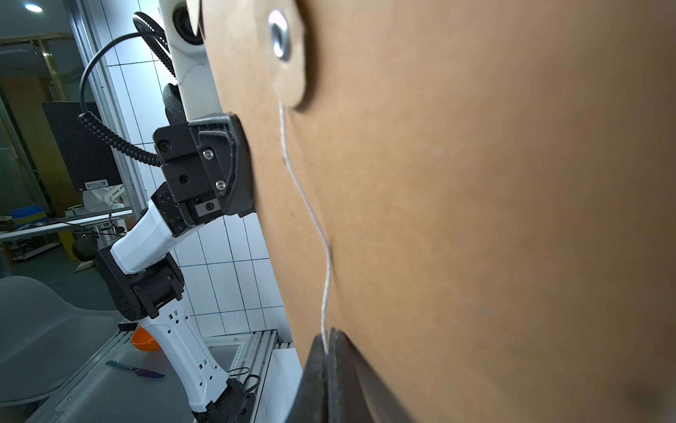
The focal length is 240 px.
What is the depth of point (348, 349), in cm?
8.0
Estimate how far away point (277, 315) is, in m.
0.78
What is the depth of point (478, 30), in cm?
3.1
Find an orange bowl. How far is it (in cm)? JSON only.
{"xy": [144, 341], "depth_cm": 73.2}
